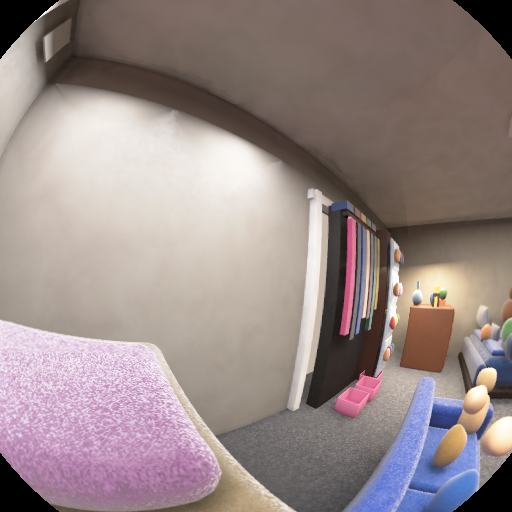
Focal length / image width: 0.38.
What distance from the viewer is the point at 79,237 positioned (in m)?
0.686

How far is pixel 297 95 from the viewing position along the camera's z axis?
1.118 m

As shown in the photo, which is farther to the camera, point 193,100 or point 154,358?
point 193,100

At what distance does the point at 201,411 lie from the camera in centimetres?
102.2

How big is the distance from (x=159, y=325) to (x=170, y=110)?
136.2cm

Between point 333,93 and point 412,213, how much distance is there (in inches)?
113.87

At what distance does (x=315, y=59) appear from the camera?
755mm

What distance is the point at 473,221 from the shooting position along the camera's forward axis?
2.058 metres

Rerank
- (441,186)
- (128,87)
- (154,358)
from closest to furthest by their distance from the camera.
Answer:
(154,358), (128,87), (441,186)

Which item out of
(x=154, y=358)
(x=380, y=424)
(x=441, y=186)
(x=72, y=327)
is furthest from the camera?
(x=441, y=186)

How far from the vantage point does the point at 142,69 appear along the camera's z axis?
77.5cm

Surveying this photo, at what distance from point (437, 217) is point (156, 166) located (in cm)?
438.3

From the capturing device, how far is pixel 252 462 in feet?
2.608

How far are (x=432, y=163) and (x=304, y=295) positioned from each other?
6.914 feet

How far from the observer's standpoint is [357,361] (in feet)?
6.787

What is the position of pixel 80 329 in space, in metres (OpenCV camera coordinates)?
(-0.895, 0.375, 0.654)

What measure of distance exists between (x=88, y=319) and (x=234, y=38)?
1811mm

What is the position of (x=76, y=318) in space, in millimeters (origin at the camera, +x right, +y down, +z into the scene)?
(-906, 316, 648)

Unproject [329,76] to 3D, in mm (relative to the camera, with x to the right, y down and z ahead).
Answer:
(511, -1247, 872)

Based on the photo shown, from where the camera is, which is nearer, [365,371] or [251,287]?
[251,287]

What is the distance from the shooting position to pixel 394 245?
202.7 centimetres

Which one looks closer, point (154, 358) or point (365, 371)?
point (154, 358)

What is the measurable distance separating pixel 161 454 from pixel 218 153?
1435mm
